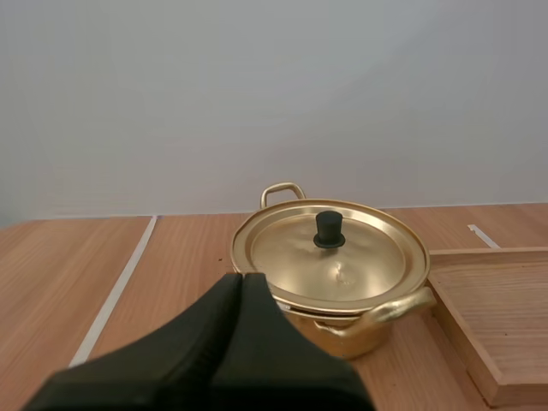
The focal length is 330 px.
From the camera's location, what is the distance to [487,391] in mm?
236

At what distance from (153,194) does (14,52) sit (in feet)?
0.75

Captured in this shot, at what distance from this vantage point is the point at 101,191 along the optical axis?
0.47 m

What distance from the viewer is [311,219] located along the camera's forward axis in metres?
0.34

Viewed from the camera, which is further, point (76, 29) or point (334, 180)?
point (334, 180)

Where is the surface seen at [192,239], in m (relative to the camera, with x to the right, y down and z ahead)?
(-0.115, 0.046, 0.437)

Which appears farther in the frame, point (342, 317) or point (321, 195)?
point (321, 195)

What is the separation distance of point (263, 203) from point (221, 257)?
93 millimetres

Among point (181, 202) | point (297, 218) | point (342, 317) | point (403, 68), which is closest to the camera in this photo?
point (342, 317)

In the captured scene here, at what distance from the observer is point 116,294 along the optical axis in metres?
0.34

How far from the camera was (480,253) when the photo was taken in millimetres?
362

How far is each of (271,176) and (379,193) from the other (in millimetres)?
164

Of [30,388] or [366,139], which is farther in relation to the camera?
[366,139]

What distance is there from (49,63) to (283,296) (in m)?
0.40

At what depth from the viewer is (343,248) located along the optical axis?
0.921ft

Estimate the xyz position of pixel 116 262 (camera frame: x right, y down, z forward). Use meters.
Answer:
(-0.193, 0.069, 0.392)

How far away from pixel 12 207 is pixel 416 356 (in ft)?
1.81

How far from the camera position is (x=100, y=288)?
13.78 inches

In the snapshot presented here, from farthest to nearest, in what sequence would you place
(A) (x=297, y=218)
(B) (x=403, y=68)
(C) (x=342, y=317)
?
(B) (x=403, y=68)
(A) (x=297, y=218)
(C) (x=342, y=317)

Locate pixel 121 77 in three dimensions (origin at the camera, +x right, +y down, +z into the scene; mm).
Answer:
(-195, -156, 405)

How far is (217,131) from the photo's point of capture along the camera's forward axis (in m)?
0.44

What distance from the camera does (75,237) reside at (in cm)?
44.0

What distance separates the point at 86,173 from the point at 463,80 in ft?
1.71
